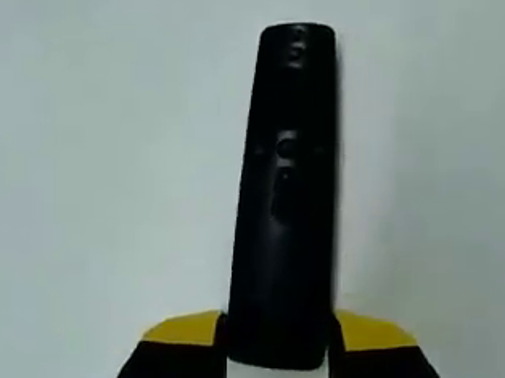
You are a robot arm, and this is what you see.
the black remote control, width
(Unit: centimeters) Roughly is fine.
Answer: 4 centimetres
